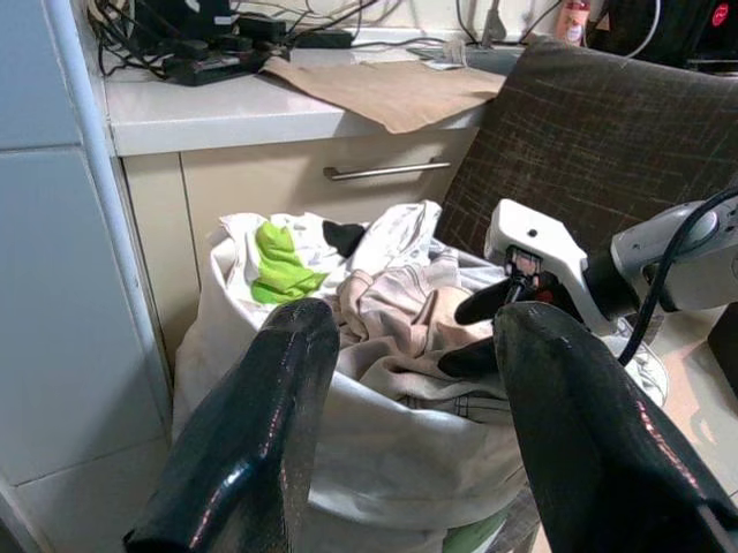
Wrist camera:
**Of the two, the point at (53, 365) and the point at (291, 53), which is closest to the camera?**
From the camera's viewpoint, the closer of the point at (53, 365) and the point at (291, 53) is the point at (53, 365).

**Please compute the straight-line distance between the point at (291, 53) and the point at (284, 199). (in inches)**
The 3D distance between the point at (291, 53) and the point at (284, 199) comes to 17.4 inches.

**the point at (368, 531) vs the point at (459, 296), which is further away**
For the point at (368, 531) versus the point at (459, 296), the deeper object is the point at (459, 296).

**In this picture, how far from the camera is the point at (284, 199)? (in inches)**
The distance between the lens and the point at (284, 199) is 26.8 inches.

